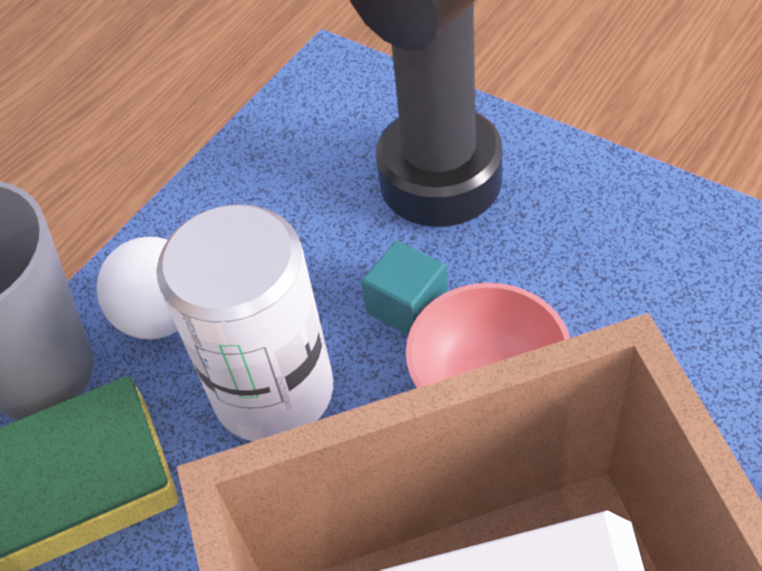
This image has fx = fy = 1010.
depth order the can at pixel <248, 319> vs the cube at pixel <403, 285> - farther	the cube
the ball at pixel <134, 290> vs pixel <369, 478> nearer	pixel <369, 478>
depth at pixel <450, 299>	0.54 meters
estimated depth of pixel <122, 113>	1.66 meters
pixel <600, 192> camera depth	0.61 meters
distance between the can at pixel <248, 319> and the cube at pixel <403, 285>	0.13 meters
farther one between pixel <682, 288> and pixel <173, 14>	pixel <173, 14>
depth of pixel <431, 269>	0.55 meters
